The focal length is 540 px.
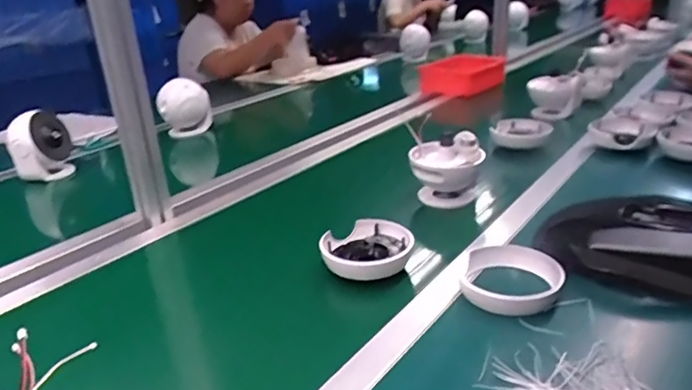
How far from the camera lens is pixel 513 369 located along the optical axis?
507mm

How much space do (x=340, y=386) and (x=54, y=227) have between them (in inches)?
31.94

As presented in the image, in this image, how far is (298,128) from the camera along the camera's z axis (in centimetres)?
204.7

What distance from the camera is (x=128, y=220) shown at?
2.806 ft

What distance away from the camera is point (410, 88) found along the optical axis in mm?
2299

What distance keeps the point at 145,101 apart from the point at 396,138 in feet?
1.364

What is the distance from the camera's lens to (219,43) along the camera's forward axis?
2.036m

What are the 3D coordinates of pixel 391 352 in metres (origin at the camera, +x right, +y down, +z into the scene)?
(0.050, 0.174, 0.592)

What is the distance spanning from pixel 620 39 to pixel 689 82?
27.3cm

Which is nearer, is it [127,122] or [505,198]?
[127,122]

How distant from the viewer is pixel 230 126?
1.877 metres

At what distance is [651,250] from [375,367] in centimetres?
36.0

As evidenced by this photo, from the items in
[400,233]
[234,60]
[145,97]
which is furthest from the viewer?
[234,60]

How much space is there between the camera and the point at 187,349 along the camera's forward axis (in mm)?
977

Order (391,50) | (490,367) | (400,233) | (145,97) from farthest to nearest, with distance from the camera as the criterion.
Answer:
1. (391,50)
2. (145,97)
3. (400,233)
4. (490,367)

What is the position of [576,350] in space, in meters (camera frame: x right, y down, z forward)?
(0.228, 0.153, 0.529)

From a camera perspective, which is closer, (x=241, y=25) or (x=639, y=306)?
(x=639, y=306)

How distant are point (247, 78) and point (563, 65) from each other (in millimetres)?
1232

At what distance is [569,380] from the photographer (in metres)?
0.492

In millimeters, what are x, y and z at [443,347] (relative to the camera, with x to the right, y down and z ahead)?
(99, 155, 545)

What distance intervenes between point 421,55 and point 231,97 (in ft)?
2.670

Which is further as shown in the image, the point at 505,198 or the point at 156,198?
the point at 505,198

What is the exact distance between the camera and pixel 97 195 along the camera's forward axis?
118.1 cm
